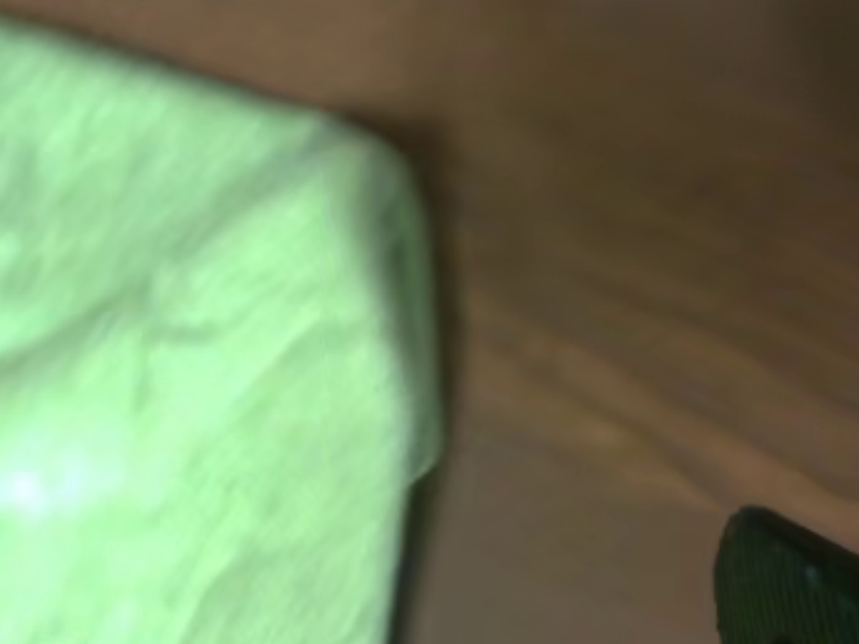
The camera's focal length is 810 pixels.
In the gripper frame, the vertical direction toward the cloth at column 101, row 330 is down.
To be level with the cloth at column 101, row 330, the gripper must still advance 15.8 cm.
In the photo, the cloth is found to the left of the gripper.
